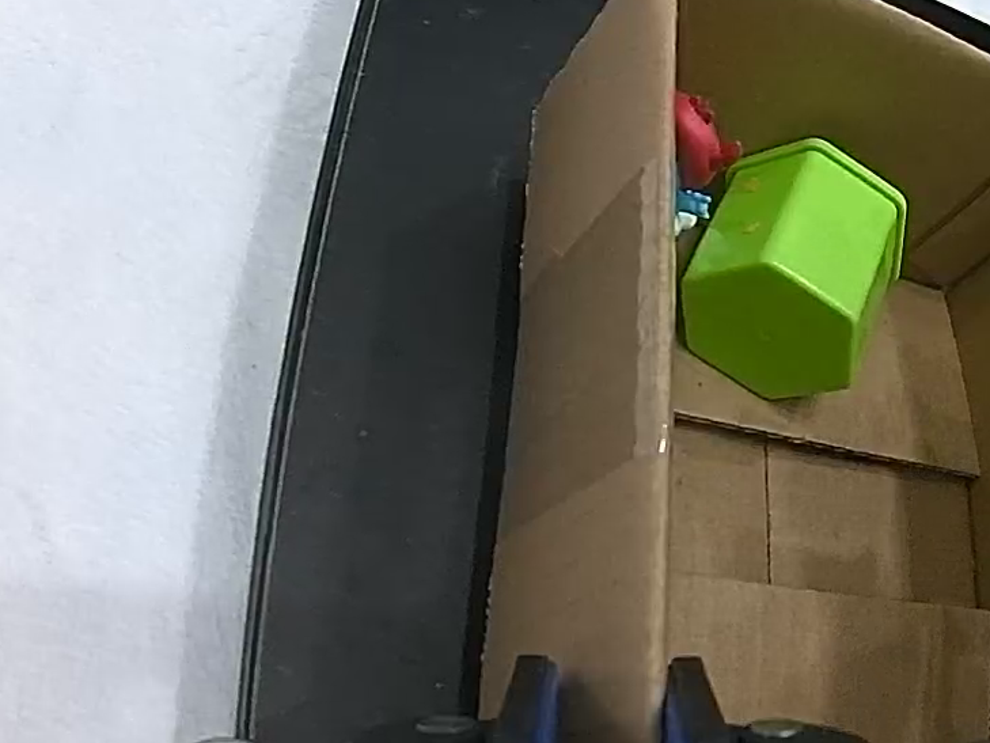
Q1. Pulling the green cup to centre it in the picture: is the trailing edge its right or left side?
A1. Right

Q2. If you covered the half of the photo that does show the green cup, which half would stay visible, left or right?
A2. Left

